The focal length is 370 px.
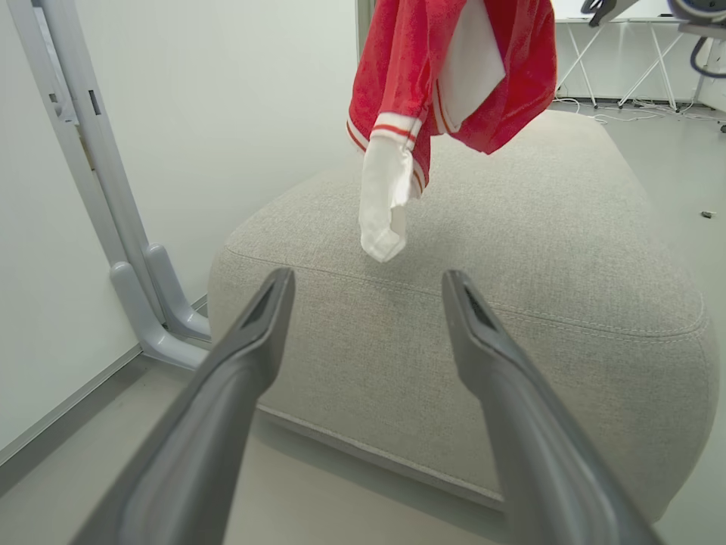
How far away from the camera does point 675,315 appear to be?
0.950ft

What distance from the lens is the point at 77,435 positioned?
55.9 centimetres

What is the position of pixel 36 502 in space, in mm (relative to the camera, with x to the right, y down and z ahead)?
(-432, 306, 468)

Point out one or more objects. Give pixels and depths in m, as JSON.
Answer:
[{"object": "grey metal frame leg", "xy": [130, 280], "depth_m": 0.586}]

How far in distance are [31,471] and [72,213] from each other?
37.3cm

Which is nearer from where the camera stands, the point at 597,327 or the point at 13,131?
the point at 597,327

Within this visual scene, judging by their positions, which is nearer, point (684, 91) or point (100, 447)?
point (100, 447)

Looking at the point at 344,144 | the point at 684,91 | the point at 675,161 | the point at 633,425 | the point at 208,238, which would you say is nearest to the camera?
the point at 633,425

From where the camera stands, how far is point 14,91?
410 mm

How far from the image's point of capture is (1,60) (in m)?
0.39

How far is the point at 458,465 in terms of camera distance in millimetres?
371

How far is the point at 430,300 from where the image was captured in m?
0.33

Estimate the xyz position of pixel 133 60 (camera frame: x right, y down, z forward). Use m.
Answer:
(-0.346, -0.320, 0.534)

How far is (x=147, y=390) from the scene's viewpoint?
0.64m

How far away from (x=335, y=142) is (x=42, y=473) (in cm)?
102.0

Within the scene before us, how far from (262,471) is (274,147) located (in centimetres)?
69.2

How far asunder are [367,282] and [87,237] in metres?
0.44

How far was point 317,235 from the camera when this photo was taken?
40.3 centimetres
